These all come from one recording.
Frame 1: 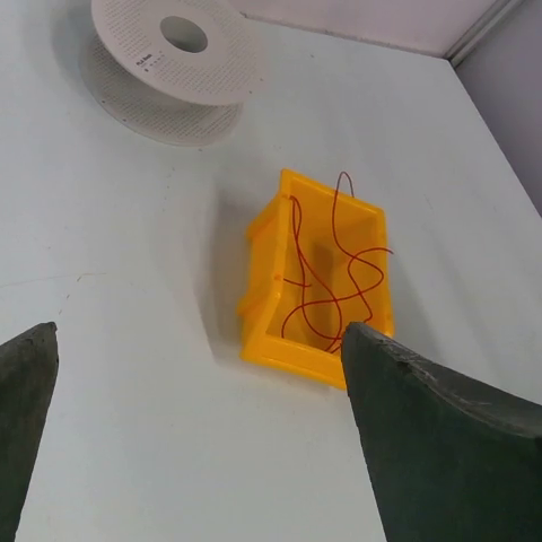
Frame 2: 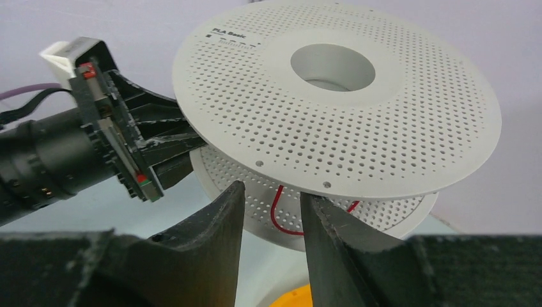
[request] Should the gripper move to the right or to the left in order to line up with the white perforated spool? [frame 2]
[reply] Right.
